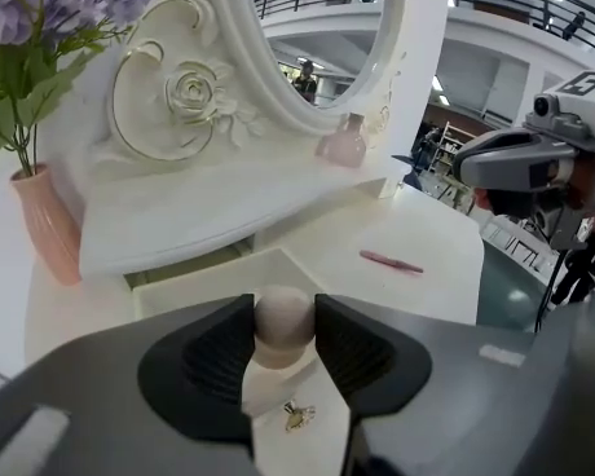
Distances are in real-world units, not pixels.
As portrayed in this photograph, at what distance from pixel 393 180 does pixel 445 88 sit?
486.8 cm

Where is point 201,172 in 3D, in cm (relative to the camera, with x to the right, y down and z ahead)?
(-12.2, -8.0, 21.9)

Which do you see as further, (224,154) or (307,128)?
(307,128)

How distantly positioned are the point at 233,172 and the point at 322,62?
4414 millimetres

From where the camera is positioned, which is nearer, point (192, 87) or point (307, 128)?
point (192, 87)

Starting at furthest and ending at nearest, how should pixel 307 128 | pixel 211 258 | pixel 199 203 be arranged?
pixel 307 128 → pixel 211 258 → pixel 199 203

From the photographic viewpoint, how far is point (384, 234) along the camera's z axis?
0.38 meters

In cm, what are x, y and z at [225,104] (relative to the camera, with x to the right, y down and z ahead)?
(-8.8, -16.3, 19.5)

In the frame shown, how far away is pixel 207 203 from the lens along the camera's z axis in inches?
6.89

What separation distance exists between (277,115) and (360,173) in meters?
0.19

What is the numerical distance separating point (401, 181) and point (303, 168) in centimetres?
38.3

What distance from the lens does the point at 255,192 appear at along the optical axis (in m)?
0.21

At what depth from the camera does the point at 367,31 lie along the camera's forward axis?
1.95 metres

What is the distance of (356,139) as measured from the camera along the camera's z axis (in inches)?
13.96

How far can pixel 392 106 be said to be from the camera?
50.0 cm

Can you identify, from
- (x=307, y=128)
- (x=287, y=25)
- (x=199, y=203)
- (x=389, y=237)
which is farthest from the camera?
(x=287, y=25)

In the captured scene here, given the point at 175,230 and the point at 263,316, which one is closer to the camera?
the point at 263,316

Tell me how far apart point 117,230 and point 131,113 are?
119 millimetres

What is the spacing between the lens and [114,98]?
0.352 feet

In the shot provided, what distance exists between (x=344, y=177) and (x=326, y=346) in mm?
280

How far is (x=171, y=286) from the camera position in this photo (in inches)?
5.69

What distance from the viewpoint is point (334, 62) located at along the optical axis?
290.7 cm

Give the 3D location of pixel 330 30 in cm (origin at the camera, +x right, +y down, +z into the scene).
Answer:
(65.5, -351.5, 222.3)
